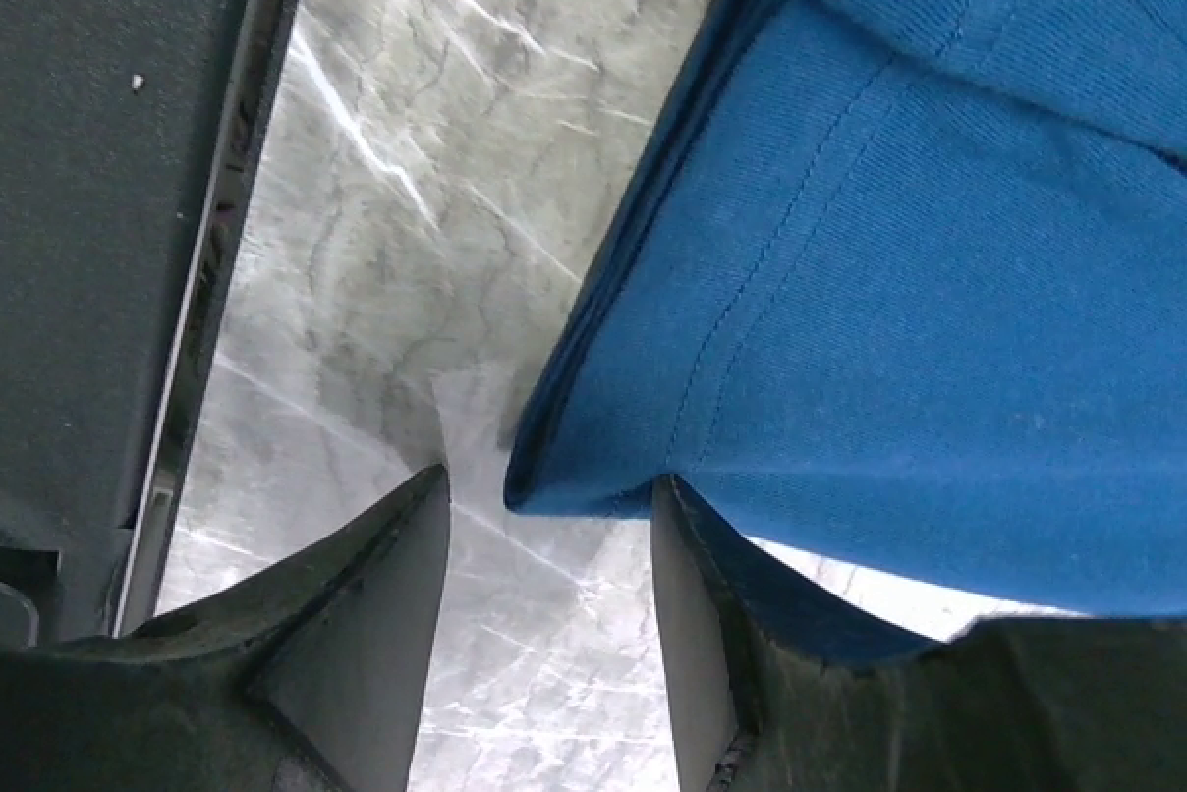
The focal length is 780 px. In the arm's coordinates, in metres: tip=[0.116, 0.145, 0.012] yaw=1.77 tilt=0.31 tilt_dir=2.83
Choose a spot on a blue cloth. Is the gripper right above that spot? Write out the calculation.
Blue cloth: at (883, 305)
Where the gripper would land: (546, 485)
Gap right in the image ≈ 0.063 m
Gap up in the image ≈ 0.033 m
Image right, in the arm's axes = (cos(yaw), sin(yaw)) = (cos(1.77), sin(1.77)) = (-0.198, 0.980)
Image up, in the arm's axes = (-sin(yaw), cos(yaw)) = (-0.980, -0.198)
Move = gap right · image right + gap up · image up = 0.063 · (-0.198, 0.980) + 0.033 · (-0.980, -0.198) = (-0.045, 0.055) m
Target = tip + move = (0.116, 0.145) + (-0.045, 0.055) = (0.071, 0.200) m
Distance to move = √((-0.045)² + 0.055²) = 0.071 m
Lined up (within 0.02 m)? 0.071 ≥ 0.02, so no
